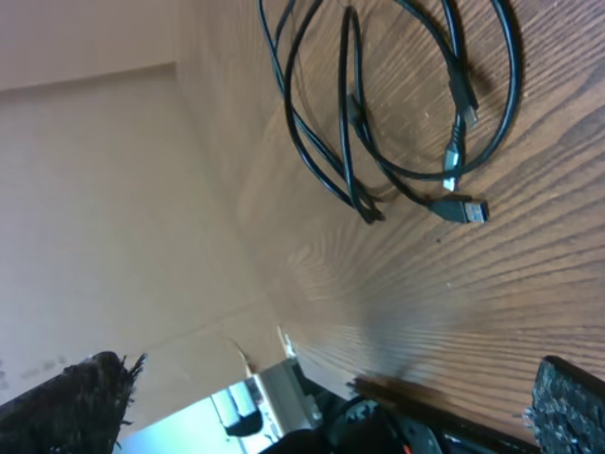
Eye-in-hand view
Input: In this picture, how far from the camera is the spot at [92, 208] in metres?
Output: That's 0.964 meters.
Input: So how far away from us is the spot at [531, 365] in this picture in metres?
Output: 0.247 meters, roughly.
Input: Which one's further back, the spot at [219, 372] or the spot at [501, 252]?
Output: The spot at [219, 372] lies farther out.
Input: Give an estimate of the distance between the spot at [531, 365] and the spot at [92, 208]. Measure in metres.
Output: Roughly 0.954 meters.
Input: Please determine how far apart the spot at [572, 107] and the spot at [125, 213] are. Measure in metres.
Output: I get 0.967 meters.
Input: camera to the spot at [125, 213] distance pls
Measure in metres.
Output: I'd estimate 0.979 meters.
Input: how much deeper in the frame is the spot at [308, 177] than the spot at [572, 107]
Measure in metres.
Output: About 0.310 meters further away.
